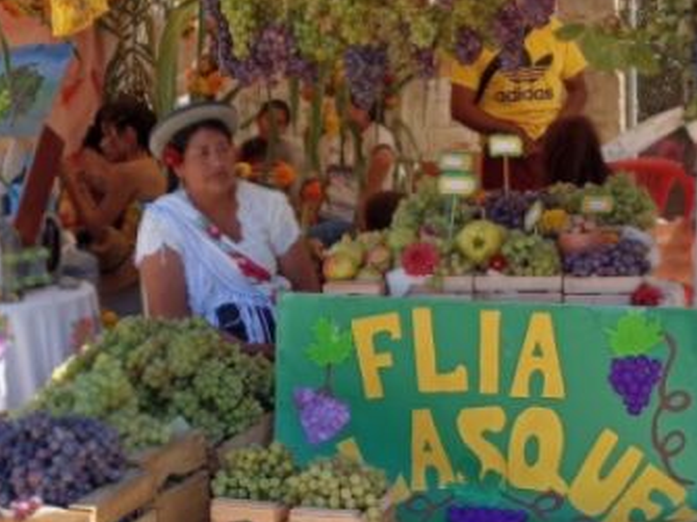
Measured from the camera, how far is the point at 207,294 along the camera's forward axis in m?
5.65

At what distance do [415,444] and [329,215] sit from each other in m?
2.92

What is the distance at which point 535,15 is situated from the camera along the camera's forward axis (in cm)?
527

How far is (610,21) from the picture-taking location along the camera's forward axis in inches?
242

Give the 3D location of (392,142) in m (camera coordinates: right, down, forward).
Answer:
(0.24, -0.66, 8.48)

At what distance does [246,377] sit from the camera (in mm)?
5064

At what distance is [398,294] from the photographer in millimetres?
5089

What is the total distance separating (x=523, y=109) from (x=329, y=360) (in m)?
2.63

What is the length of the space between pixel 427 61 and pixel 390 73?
17.8 inches

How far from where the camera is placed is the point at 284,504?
4.18 meters

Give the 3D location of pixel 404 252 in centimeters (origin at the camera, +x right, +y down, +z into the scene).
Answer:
(19, -3, 509)

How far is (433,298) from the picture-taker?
15.5 ft

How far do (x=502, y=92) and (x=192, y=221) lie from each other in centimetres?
204

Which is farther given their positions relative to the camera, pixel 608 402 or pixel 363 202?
pixel 363 202

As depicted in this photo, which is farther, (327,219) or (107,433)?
(327,219)

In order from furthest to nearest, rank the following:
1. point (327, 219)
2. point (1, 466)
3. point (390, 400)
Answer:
point (327, 219) > point (390, 400) > point (1, 466)

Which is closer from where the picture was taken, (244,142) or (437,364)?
(437,364)

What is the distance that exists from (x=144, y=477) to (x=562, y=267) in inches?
63.6

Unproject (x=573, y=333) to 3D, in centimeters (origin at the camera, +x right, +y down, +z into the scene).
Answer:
(67, 22, 454)

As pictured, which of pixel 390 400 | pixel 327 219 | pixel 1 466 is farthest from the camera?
pixel 327 219

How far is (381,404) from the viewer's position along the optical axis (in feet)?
15.7

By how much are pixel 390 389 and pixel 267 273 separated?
1.14m

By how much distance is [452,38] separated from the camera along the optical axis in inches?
215
